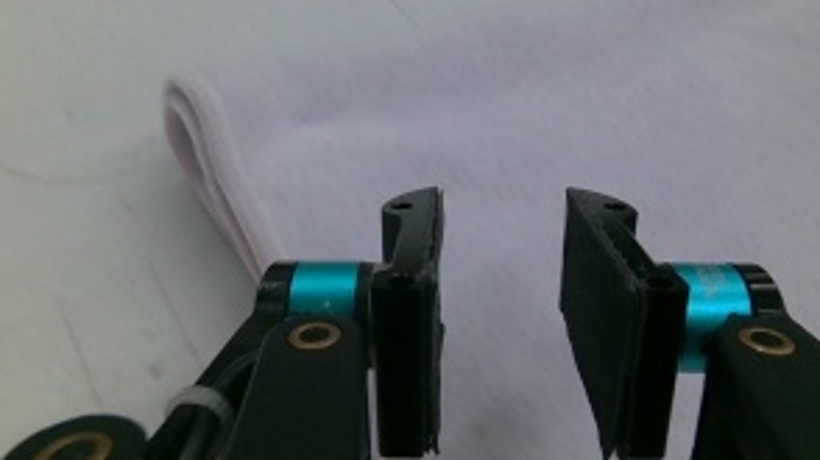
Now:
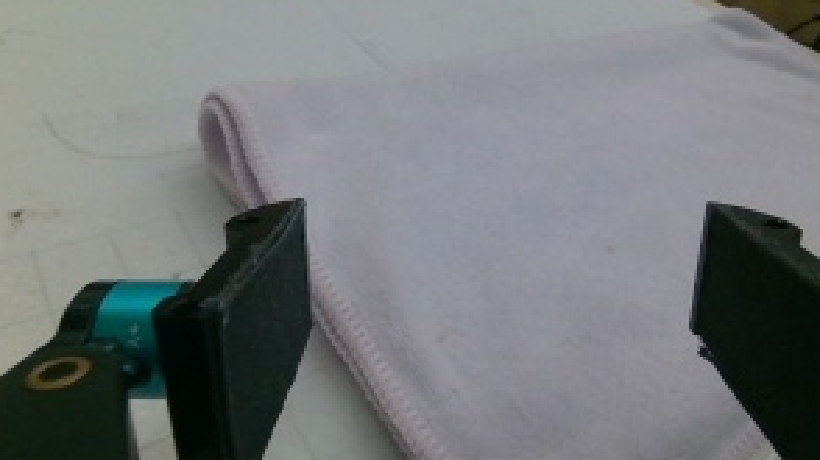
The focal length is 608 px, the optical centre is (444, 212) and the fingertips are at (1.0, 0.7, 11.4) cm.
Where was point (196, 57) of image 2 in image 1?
[167, 12]
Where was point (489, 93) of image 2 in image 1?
[535, 51]
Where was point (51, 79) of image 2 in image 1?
out of view
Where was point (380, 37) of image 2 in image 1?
out of view
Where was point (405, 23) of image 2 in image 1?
out of view
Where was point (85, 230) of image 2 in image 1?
[28, 305]
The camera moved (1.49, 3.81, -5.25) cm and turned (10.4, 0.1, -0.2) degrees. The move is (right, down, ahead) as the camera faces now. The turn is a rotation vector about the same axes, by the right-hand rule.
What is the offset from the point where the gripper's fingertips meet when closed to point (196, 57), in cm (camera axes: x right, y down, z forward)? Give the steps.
Match in image 1: (167, 12)
Lens distortion: small
Corrected for the turn = (167, 12) rotated by (-10.4, -0.1, 0.2) degrees = (178, 128)
Shift in y = 128 − 57 = 71 px
Pixels from centre = 128 − 212 = -84 px
Depth = (focal length × move down − pixels from centre × move ahead) ÷ shift = (608 × 3.81 − (-84) × (-5.25)) ÷ 71 = (2316.48 − 441) ÷ 71 = 1875.48 ÷ 71 = 26.4 cm
Right of the camera = (x − centre x) × depth ÷ focal length = (196 − 444) × 26.4 ÷ 608 = -10.8 cm
Down from the camera = (y − centre y) × depth ÷ focal length = (57 − 212) × 26.4 ÷ 608 = -6.7 cm
From the fingertips = (right, down, depth) − fingertips = (-10.8, -6.7, 26.4) − (1.0, 0.7, 11.4) = (-11.8, -7.4, 15.0) cm
Is that point where the fingertips would close? no
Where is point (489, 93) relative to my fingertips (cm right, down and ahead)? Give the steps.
Match in image 1: (535, 51)
Lens distortion: small
Corrected for the turn = (535, 51) rotated by (-10.4, -0.1, 0.2) degrees = (532, 165)
Shift in y = 165 − 93 = 72 px
Pixels from centre = 165 − 212 = -47 px
Depth = (focal length × move down − pixels from centre × move ahead) ÷ shift = (608 × 3.81 − (-47) × (-5.25)) ÷ 72 = (2316.48 − 246.75) ÷ 72 = 2069.73 ÷ 72 = 28.7 cm
Right of the camera = (x − centre x) × depth ÷ focal length = (489 − 444) × 28.7 ÷ 608 = 2.1 cm
Down from the camera = (y − centre y) × depth ÷ focal length = (93 − 212) × 28.7 ÷ 608 = -5.6 cm
From the fingertips = (right, down, depth) − fingertips = (2.1, -5.6, 28.7) − (1.0, 0.7, 11.4) = (1.1, -6.3, 17.3) cm
Is that point where the fingertips would close? no
